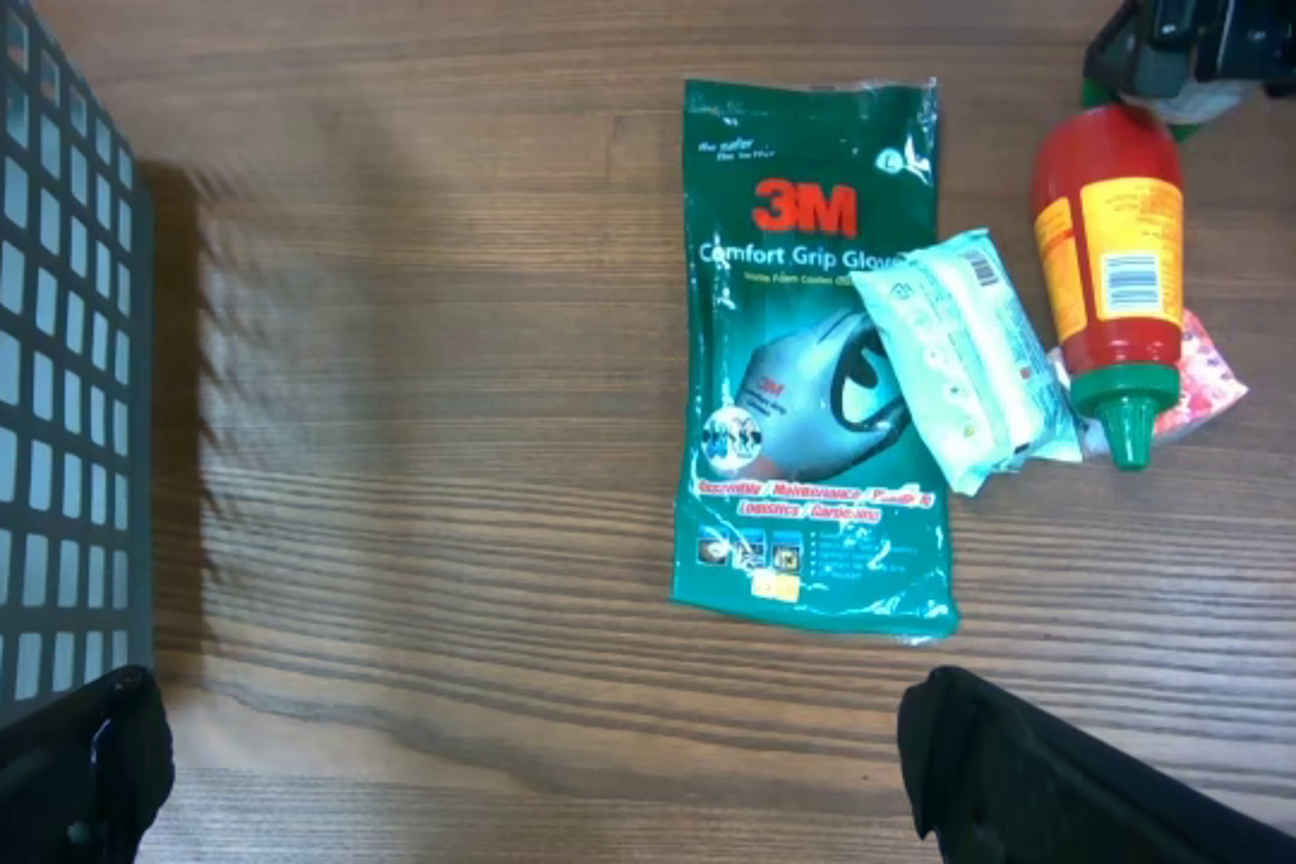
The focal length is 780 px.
Operator: Supposing the image were spun a quarter turn four times, would the red bottle seen at (1107,200) lie to the left or right of the green packet seen at (814,502)?
Robot: right
Operator: Would it be wrong to deny that the green packet seen at (814,502) is to the left of the red bottle seen at (1107,200), from the camera's perspective?
Robot: yes
Operator: If this picture were rotated 90 degrees counterclockwise, which of the green packet seen at (814,502) or the red bottle seen at (1107,200) would be further left?
Robot: the red bottle
